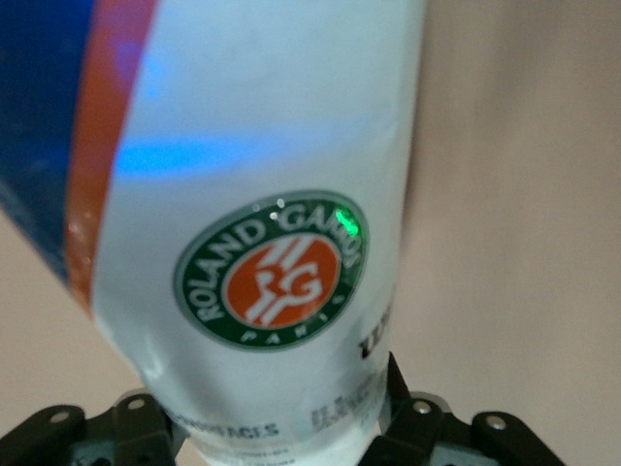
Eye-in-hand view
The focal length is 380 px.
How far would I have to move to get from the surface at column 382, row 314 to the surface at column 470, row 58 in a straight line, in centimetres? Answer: 12.4
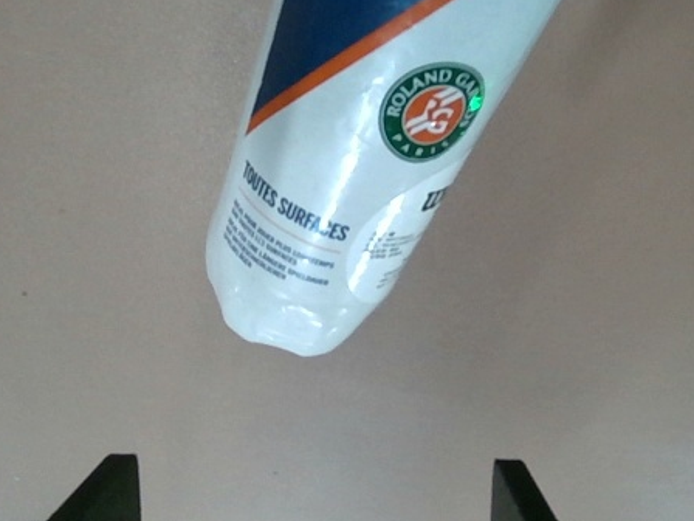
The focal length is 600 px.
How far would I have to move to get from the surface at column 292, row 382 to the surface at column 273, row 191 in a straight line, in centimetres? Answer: 20.0
